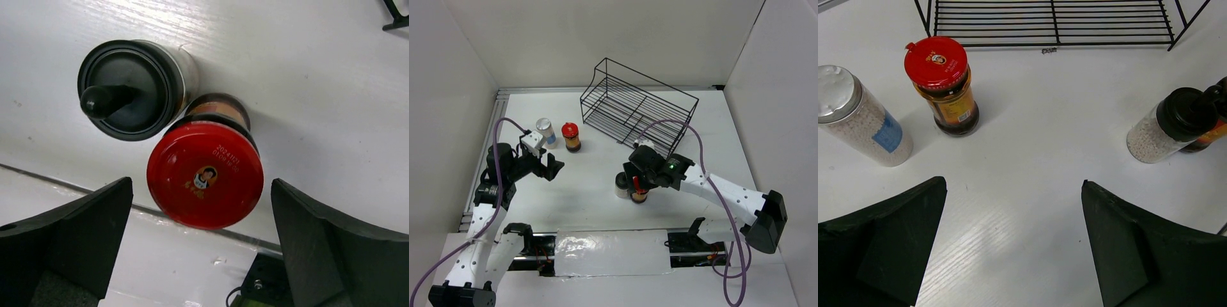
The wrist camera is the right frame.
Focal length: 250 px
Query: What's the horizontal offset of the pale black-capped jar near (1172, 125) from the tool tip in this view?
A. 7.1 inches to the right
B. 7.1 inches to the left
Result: A. 7.1 inches to the right
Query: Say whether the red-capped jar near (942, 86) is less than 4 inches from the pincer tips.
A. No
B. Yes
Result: A. No
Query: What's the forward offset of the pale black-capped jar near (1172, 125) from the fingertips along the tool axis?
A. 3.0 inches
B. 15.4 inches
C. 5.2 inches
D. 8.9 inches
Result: C. 5.2 inches
